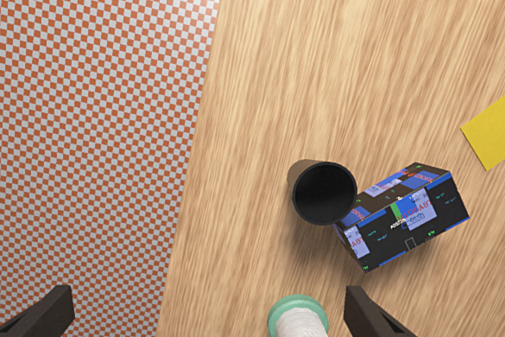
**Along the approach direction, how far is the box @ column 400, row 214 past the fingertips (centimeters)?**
The box @ column 400, row 214 is 26.1 centimeters ahead.

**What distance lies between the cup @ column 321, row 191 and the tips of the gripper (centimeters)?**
Estimated at 33.8 centimeters.

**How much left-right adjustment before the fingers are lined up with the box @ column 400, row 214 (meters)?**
0.202 meters right, more or less.

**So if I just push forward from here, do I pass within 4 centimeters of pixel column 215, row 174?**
yes

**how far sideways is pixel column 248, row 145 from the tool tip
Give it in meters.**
It comes to 0.026 meters right.

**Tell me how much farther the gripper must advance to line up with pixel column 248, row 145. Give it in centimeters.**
Estimated 33.4 centimeters.

